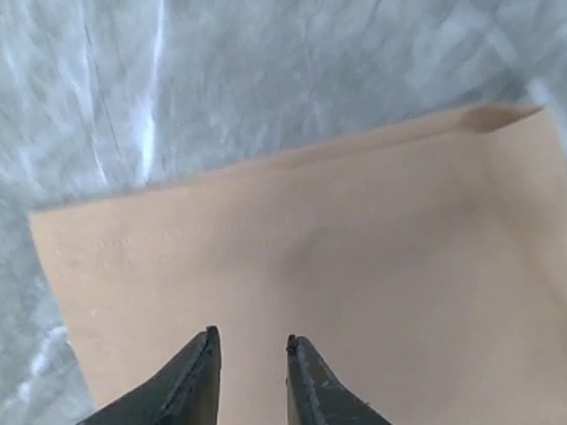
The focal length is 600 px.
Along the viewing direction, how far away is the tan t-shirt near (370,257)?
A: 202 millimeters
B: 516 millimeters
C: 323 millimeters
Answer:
A: 202 millimeters
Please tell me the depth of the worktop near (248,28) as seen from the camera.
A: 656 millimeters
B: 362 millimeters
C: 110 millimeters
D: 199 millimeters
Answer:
D: 199 millimeters
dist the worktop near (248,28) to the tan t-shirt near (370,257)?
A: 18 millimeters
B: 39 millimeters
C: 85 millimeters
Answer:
C: 85 millimeters
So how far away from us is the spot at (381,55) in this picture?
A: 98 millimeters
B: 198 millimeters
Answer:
B: 198 millimeters
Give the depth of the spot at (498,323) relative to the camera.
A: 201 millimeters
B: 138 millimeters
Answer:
A: 201 millimeters
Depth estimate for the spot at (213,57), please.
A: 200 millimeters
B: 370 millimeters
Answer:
A: 200 millimeters
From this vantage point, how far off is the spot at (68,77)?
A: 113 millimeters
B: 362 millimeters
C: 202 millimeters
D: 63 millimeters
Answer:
C: 202 millimeters
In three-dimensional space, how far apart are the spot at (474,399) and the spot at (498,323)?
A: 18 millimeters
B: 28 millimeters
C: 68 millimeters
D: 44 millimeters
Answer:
B: 28 millimeters
